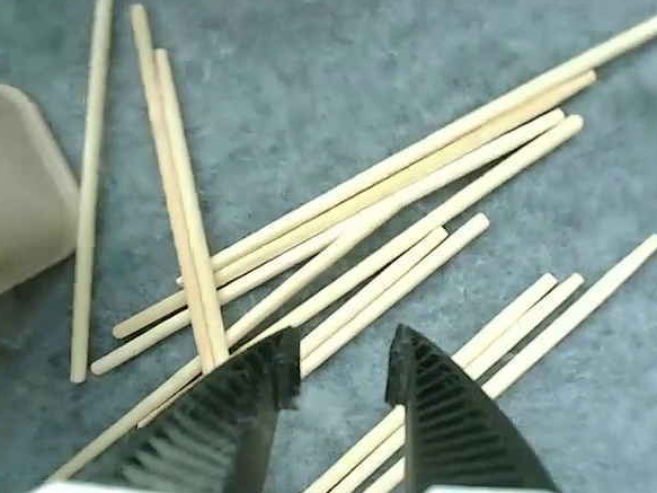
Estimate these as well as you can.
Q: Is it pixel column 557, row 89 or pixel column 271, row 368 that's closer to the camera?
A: It's pixel column 271, row 368.
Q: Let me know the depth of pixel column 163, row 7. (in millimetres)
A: 189 mm from the camera.
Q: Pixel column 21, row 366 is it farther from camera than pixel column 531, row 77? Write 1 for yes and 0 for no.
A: 1
